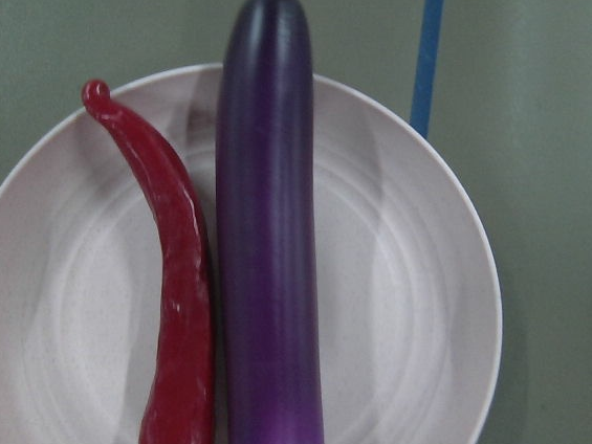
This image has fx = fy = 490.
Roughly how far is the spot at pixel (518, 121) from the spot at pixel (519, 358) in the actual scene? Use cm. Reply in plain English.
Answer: The distance is about 12 centimetres.
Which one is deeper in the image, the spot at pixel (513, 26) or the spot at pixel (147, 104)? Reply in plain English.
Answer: The spot at pixel (513, 26) is further.
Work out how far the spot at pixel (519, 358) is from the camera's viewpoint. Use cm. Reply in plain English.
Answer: Looks like 23 centimetres.
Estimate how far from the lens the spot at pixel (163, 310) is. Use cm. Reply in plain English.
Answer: It's roughly 21 centimetres from the lens.
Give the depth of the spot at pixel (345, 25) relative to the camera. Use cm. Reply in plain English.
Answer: Looks like 27 centimetres.
